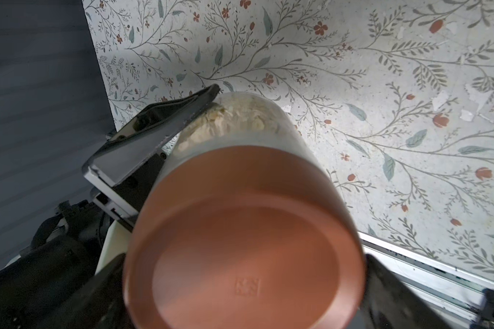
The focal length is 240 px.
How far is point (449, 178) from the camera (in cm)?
24.2
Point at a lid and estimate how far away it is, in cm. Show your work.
Position in the image: (245, 273)
Opposite edges: (128, 248), (361, 248)
Span in pixels = 361 − 128 = 233 px
Physical span ≈ 7.1 cm
Depth = focal length × physical span ÷ span in pixels = 240 × 7.1 ÷ 233 = 7.3 cm
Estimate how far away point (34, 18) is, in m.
0.542
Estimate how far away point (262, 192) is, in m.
0.069
